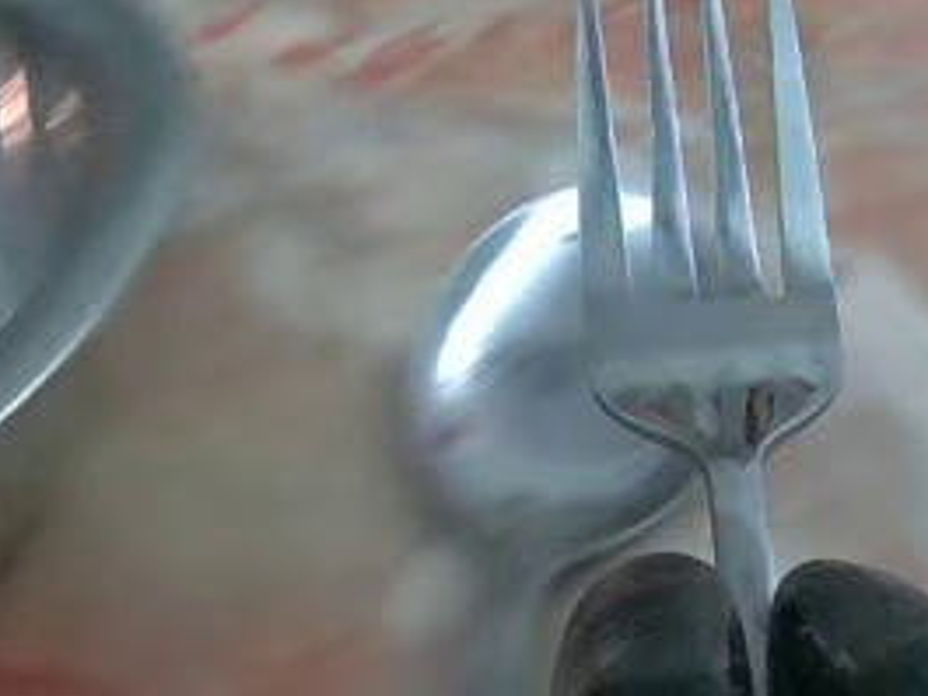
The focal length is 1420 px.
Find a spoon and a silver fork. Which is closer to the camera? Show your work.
Spoon: at (509, 442), depth ≈ 16.9 cm
Silver fork: at (719, 361), depth ≈ 13.4 cm
Compare the depths: 13.4 < 16.9
Answer: silver fork
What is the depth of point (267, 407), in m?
0.19
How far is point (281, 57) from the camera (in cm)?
26.9
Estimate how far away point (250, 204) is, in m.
0.23
